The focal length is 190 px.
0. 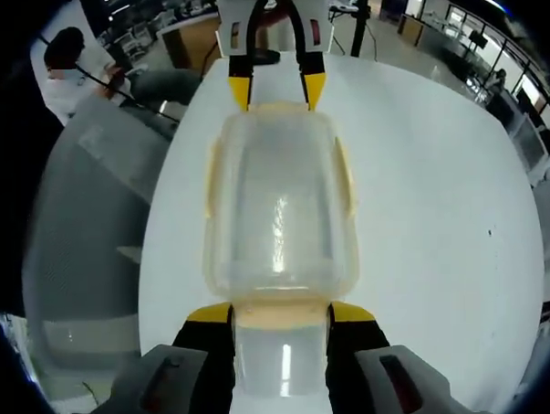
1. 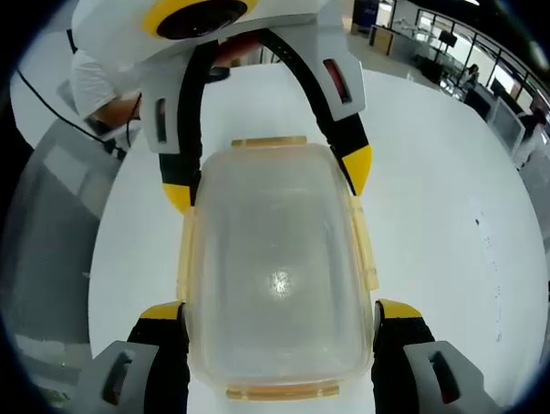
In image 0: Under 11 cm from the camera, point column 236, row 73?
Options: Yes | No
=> No
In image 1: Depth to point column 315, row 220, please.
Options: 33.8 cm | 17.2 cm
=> 17.2 cm
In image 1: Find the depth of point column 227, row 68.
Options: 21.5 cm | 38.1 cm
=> 38.1 cm
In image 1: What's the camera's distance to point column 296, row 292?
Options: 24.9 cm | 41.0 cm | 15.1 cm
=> 15.1 cm
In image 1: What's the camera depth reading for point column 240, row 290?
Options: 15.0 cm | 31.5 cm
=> 15.0 cm
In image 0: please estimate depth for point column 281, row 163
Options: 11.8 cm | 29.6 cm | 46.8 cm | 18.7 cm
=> 18.7 cm
